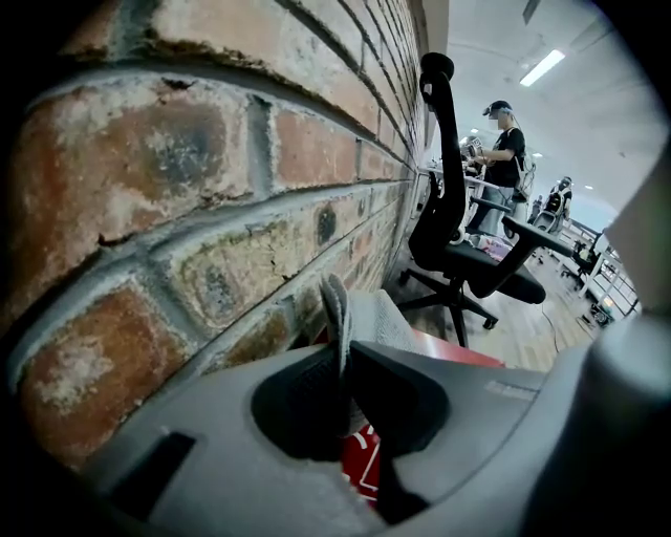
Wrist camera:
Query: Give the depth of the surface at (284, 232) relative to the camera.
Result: I'd estimate 9.4 cm.
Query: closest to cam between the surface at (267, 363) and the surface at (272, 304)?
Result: The surface at (267, 363) is the nearer one.
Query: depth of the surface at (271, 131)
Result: About 6.0 cm from the camera.
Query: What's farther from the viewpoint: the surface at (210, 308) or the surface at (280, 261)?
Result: The surface at (280, 261) is further.
